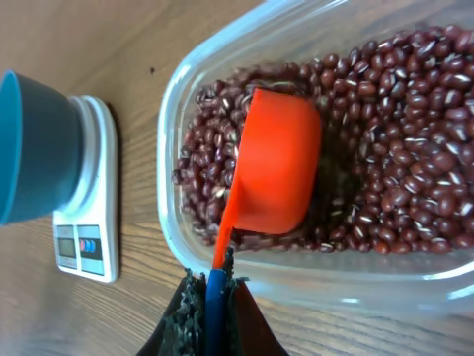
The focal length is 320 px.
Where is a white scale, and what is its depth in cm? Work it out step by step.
Position in the image: (85, 223)
Endpoints: (84, 96), (86, 277)
Size in pixels = sqrt((86 - 84)^2 + (277 - 96)^2) = 181 px
Real size: about 21.1 cm
Distance from the camera = focal length * real size / size in pixels = 320 * 21.1 / 181 = 37.3 cm
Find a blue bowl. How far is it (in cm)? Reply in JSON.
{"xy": [35, 138], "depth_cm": 29.5}
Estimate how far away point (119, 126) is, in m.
0.375
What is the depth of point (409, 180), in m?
0.128
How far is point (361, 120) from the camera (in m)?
0.140
